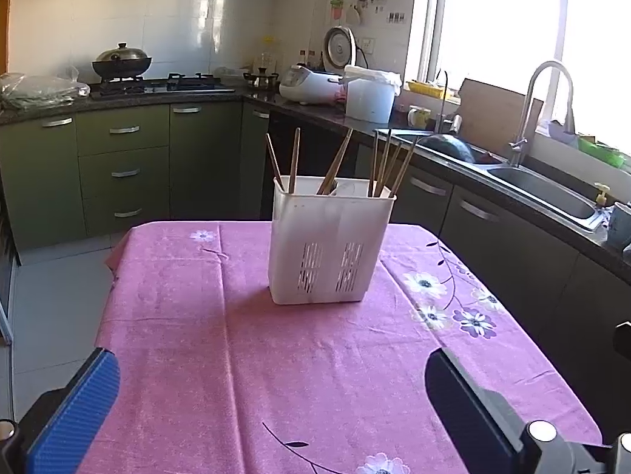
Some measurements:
- camera-to-white utensil holder at pixel (x=327, y=242) distance: 44 cm
- object width the white utensil holder at pixel (x=327, y=242): 14 cm
- distance from the chopstick at pixel (x=337, y=162) to the white utensil holder at pixel (x=327, y=242): 10 cm
